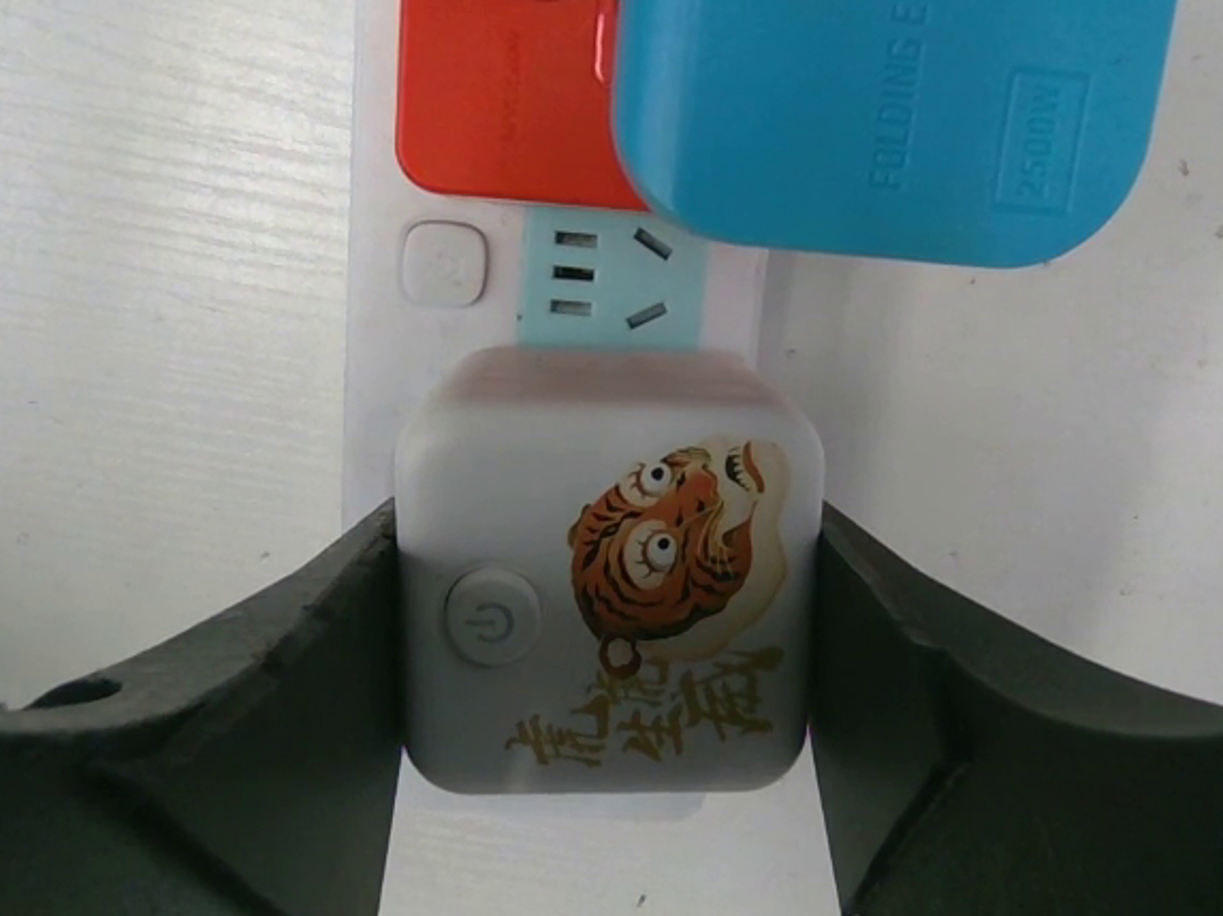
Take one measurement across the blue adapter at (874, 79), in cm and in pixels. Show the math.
Actual span ≈ 5.7 cm
Endpoints: (615, 79), (1160, 79)
Span in pixels = 1160 - 615 = 545 px
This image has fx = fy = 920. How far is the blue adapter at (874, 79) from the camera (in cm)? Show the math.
Distance = focal length × actual span / span in pixels = 920 × 5.7 / 545 = 9.6 cm
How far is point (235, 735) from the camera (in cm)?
7.6
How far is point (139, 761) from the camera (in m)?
0.061
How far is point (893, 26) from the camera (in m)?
0.093
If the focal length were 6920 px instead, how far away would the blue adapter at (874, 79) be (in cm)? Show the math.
Distance = focal length × actual span / span in pixels = 6920 × 5.7 / 545 = 72.4 cm
